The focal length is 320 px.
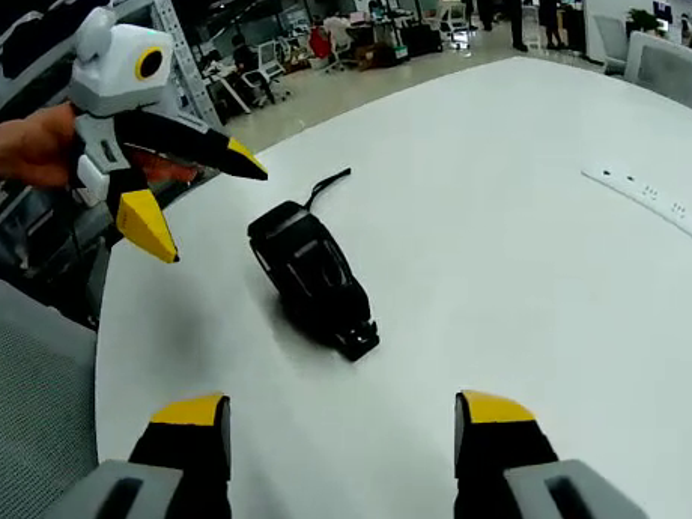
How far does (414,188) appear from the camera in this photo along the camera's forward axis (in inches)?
13.39

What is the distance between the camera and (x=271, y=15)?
4.459m

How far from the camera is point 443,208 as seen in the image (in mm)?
303

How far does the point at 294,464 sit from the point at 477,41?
6000mm

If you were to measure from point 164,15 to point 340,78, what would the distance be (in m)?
3.771

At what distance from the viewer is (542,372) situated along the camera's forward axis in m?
0.166

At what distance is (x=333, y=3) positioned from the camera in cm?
452.9

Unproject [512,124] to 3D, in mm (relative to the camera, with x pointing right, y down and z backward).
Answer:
(253, -203, -403)

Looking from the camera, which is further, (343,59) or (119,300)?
(343,59)

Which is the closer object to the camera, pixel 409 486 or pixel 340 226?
pixel 409 486

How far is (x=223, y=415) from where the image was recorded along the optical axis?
90mm

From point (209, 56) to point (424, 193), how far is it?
5.336 metres

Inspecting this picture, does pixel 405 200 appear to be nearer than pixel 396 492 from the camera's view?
No

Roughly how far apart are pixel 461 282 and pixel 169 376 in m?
0.260

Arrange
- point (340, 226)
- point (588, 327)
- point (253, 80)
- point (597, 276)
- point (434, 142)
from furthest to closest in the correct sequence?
1. point (253, 80)
2. point (434, 142)
3. point (340, 226)
4. point (597, 276)
5. point (588, 327)

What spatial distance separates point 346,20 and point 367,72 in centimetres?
113.1

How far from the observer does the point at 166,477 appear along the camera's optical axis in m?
0.053

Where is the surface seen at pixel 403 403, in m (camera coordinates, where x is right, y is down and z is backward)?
(0.036, 0.090, -0.181)

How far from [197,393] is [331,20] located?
17.135 feet

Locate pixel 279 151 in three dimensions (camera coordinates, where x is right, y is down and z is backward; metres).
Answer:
(-0.118, -0.190, -0.528)

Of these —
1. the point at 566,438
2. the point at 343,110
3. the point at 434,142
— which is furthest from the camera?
the point at 343,110

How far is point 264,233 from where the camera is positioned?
0.204 m

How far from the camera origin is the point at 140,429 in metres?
0.201
